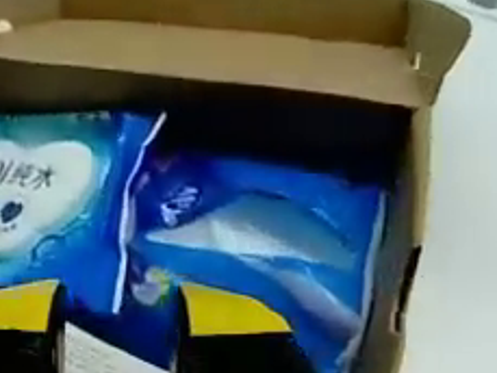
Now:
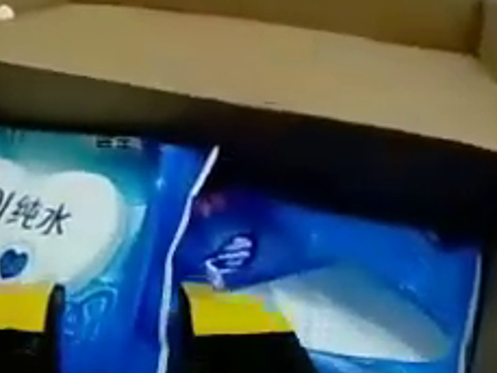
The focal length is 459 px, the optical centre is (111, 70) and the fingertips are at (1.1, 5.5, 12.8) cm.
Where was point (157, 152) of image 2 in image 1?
[121, 119]
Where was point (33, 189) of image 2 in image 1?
[28, 157]
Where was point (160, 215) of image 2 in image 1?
[122, 162]
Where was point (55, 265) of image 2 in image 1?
[45, 210]
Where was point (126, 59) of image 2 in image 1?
[99, 55]
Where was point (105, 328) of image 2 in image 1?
[81, 248]
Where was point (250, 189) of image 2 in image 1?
[200, 150]
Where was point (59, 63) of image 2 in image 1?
[52, 58]
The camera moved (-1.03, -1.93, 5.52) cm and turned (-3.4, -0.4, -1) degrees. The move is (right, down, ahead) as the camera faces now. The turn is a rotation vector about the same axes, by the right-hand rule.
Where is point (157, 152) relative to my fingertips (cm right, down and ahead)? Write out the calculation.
In image 1: (121, 119)
Lens distortion: small
With the camera's turn undone = (121, 119) rotated by (3.4, 0.4, 1) degrees = (124, 92)
Disparity in y = 92 - 152 = -60 px
Pixels from centre = 92 - 70 = 22 px
Depth = (focal length · move down - pixels from centre · move ahead) / disparity = (459 · (-1.93) - 22 · 5.52) / (-60) = (-885.87 - 121.44) / (-60) = -1007.31 / (-60) = 16.8 cm
Right of the camera = (x - centre x) · depth / focal length = (157 - 111) · 16.8 / 459 = 1.7 cm
Down from the camera = (y - centre y) · depth / focal length = (152 - 70) · 16.8 / 459 = 3.0 cm
From the fingertips = (right, down, depth) - fingertips = (1.7, 3.0, 16.8) - (1.1, 5.5, 12.8) = (0.6, -2.5, 4.0) cm
Would the fingertips close on that exact spot? no
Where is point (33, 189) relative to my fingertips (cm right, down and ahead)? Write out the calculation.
In image 1: (28, 157)
Lens distortion: small
With the camera's turn undone = (28, 157) rotated by (3.4, 0.4, 1) degrees = (31, 128)
Disparity in y = 128 - 189 = -61 px
Pixels from centre = 128 - 70 = 58 px
Depth = (focal length · move down - pixels from centre · move ahead) / disparity = (459 · (-1.93) - 58 · 5.52) / (-61) = (-885.87 - 320.16) / (-61) = -1206.03 / (-61) = 19.8 cm
Right of the camera ≈ -3.5 cm
Down from the camera ≈ 5.3 cm
From the fingertips = (right, down, depth) - fingertips = (-3.5, 5.3, 19.8) - (1.1, 5.5, 12.8) = (-4.6, -0.2, 7.0) cm
Would the fingertips close on that exact spot? no
